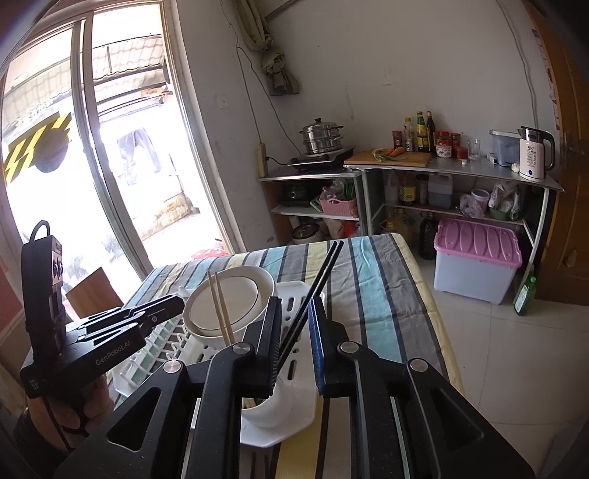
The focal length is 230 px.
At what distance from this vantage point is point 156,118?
2338mm

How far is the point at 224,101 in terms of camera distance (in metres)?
1.183

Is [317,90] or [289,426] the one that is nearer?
[289,426]

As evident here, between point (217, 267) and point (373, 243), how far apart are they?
0.388 metres

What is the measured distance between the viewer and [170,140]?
2558 millimetres

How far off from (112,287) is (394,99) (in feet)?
6.669

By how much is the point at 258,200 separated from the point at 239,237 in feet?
0.951

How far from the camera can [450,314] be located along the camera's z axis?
3.190 feet

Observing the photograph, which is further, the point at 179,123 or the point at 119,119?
the point at 119,119

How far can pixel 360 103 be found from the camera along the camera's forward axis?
1264 mm

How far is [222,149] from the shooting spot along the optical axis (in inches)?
50.10

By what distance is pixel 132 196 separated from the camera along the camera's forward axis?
2.318 meters

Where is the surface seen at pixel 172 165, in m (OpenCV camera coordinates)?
(-1.697, -1.162, 2.737)

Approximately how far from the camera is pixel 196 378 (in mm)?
66

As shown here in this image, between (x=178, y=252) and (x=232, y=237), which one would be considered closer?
(x=232, y=237)

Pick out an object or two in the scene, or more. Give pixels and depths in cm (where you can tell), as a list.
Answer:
- pink-lidded storage box (479, 254): 84.2 cm
- green bottle (524, 294)
- white dish rack (302, 291)
- white bowl (228, 301)

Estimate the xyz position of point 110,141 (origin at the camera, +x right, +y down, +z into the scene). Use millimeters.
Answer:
(-2210, -1289, 1856)

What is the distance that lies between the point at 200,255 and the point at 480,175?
2389 mm
